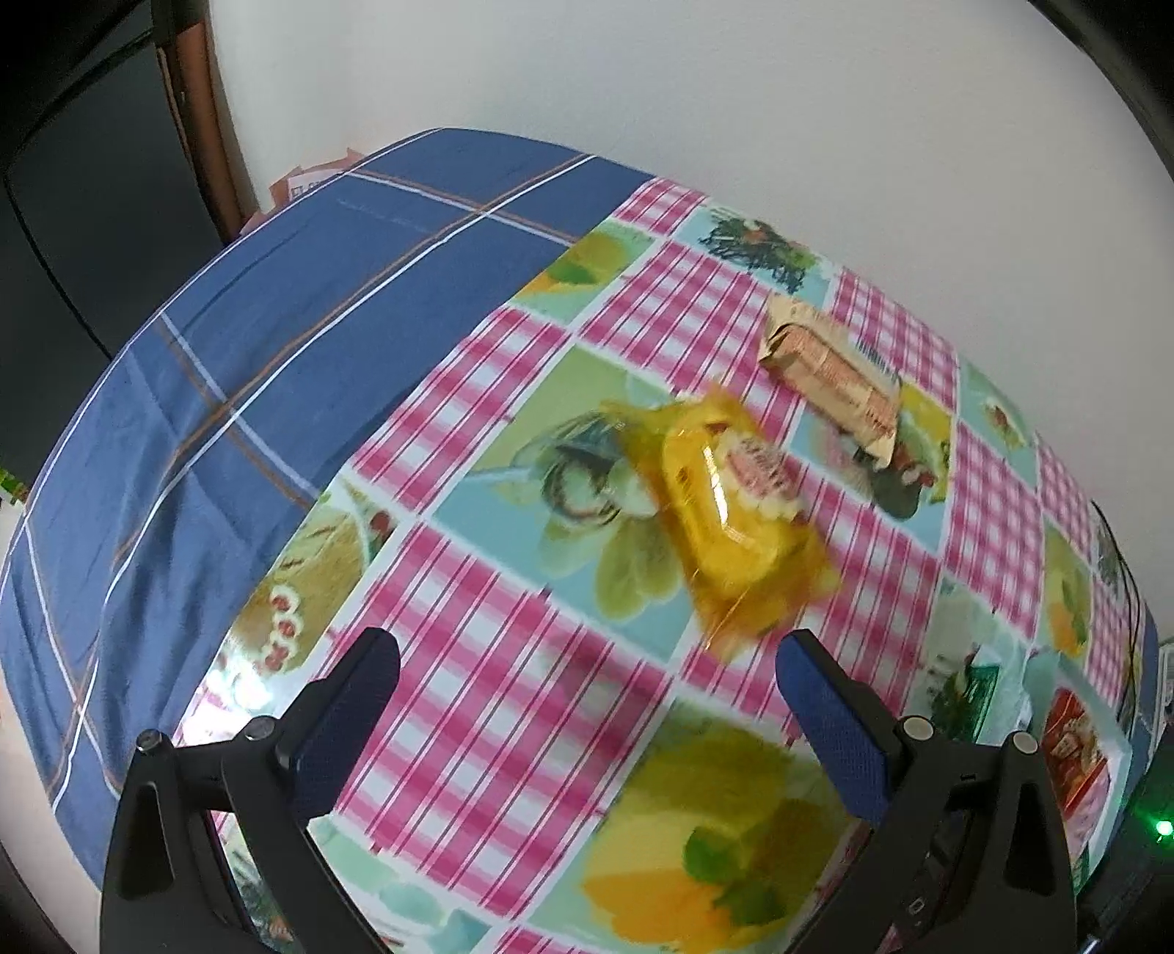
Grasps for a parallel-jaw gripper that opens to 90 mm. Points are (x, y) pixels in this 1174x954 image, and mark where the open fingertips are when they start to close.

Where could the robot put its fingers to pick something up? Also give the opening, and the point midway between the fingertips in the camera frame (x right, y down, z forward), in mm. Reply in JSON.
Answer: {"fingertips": [[633, 562], [792, 473]], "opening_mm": 85, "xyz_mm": [55, 4, 174]}

